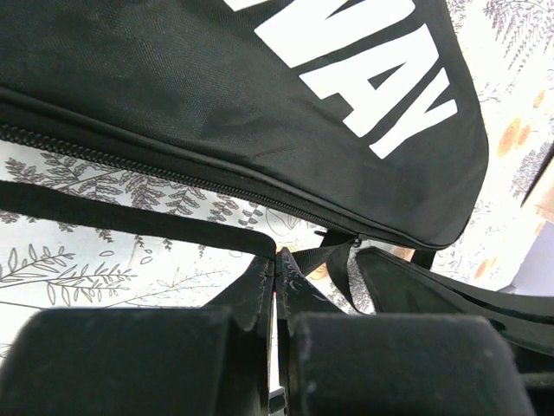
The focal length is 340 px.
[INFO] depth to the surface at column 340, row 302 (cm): 26.4
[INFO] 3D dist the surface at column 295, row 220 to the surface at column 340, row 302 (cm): 10.5
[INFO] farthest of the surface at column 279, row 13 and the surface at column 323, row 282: surface at column 323, row 282
